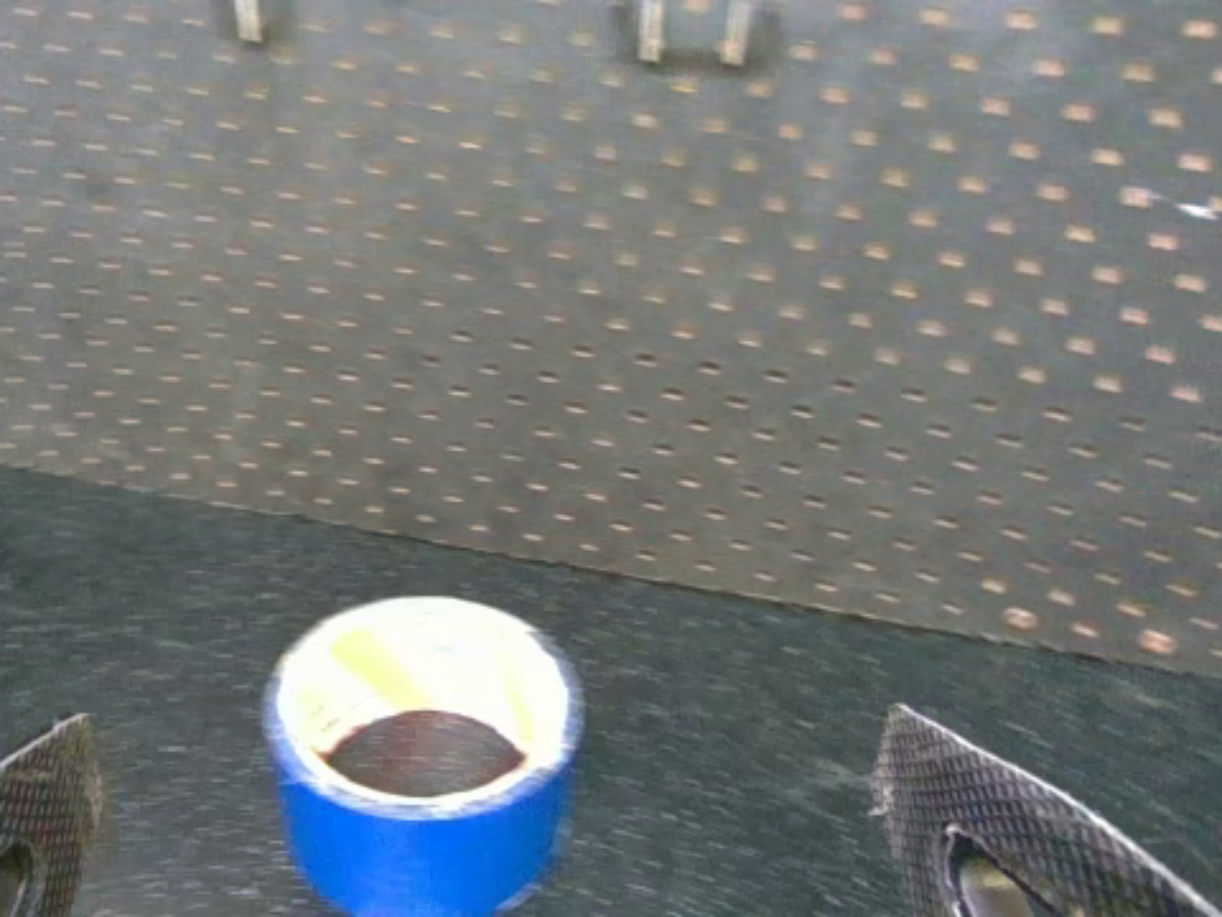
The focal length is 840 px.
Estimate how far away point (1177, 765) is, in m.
0.30
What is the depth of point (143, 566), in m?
0.38
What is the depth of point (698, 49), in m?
0.29
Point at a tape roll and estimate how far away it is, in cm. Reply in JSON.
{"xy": [439, 854], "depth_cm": 22.3}
